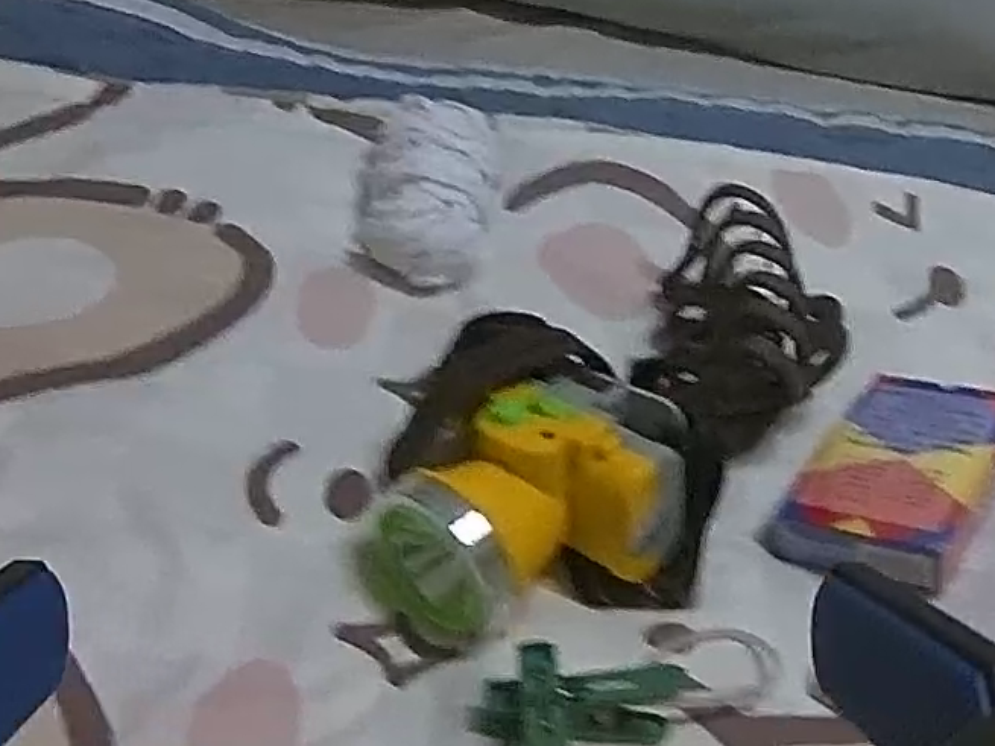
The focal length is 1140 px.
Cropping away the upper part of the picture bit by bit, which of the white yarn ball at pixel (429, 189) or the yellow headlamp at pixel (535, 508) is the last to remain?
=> the yellow headlamp
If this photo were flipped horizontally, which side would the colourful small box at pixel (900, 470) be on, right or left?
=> left
